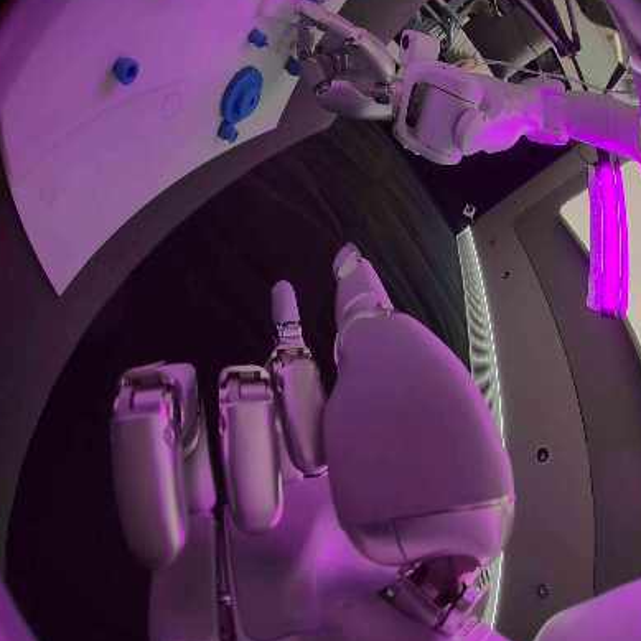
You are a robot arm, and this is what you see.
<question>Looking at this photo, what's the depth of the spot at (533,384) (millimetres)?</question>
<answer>985</answer>
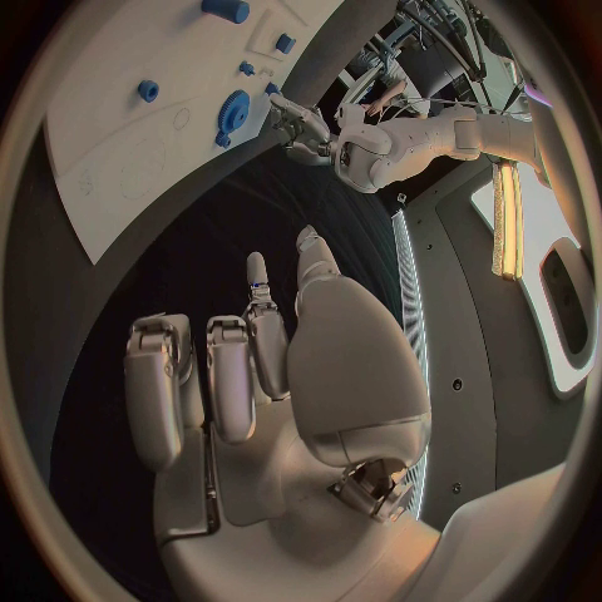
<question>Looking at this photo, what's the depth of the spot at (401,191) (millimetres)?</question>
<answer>2461</answer>
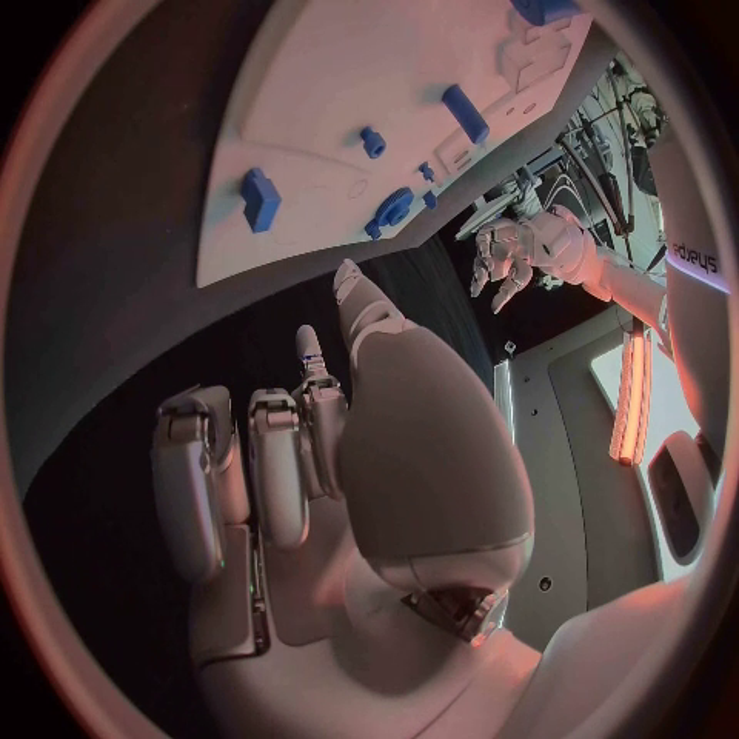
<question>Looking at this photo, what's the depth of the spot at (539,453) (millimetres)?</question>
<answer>1361</answer>
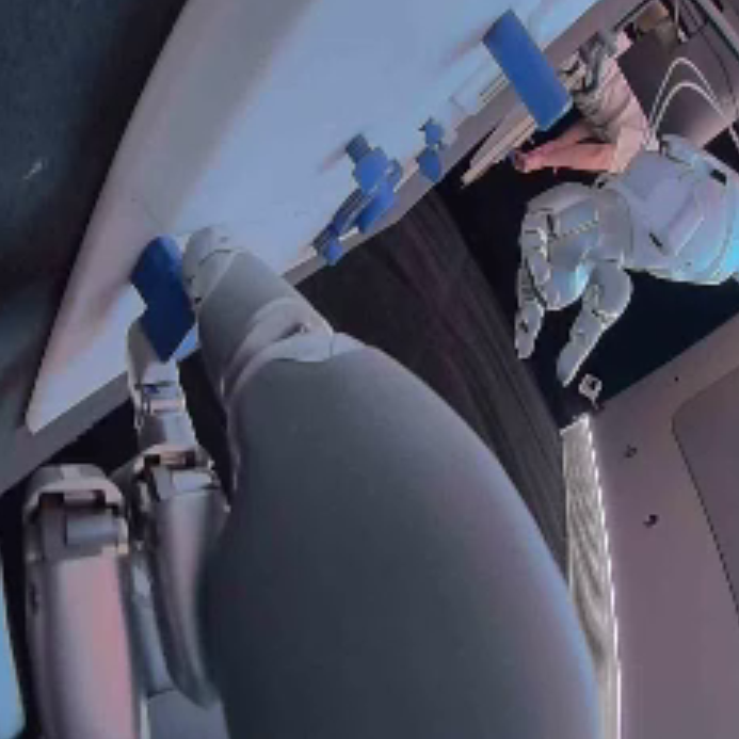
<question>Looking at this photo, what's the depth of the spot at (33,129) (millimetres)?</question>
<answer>55</answer>
